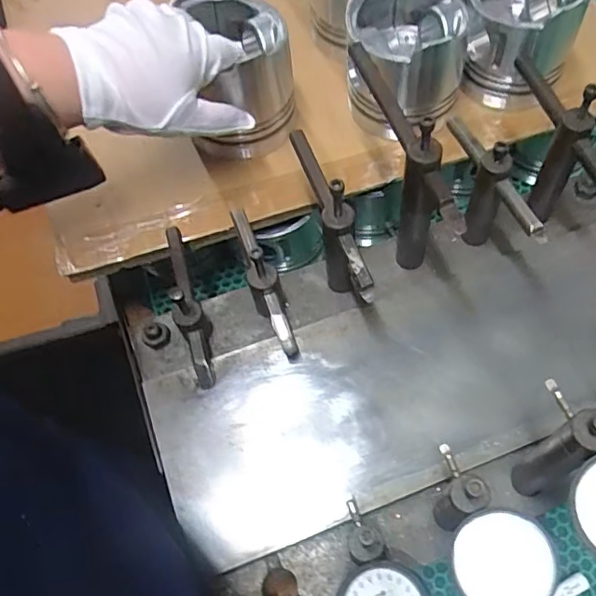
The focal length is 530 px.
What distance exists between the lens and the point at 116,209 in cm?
52.1

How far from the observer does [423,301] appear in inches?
16.86

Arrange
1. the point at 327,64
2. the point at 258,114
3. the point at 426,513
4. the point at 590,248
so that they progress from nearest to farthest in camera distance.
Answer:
the point at 426,513 → the point at 590,248 → the point at 258,114 → the point at 327,64

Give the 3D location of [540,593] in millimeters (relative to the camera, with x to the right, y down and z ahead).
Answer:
(122, 149, 238)

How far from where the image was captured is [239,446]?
14.89 inches

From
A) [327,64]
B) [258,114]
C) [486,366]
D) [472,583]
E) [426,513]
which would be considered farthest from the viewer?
[327,64]

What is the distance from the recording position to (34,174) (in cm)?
43.4

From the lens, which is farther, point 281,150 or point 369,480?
point 281,150

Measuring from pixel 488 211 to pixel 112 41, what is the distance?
1.006 feet

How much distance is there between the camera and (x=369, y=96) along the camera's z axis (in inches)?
20.63

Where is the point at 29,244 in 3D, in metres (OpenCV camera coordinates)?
(-0.492, -0.086, 1.085)

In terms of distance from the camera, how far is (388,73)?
1.630 ft

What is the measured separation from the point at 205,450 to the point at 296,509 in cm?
7.9

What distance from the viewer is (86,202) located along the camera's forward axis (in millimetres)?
517

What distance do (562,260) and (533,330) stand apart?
76mm

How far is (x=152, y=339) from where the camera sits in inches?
17.15

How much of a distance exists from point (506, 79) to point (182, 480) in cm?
46.9

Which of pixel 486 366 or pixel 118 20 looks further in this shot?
pixel 118 20

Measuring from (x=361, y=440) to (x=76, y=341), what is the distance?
47.9 cm

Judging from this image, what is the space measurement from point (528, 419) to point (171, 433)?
0.26 meters

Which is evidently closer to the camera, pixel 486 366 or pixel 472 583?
pixel 472 583

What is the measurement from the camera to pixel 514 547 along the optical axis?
0.25 meters

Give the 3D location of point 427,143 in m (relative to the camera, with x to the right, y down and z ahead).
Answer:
(0.086, -0.098, 0.356)
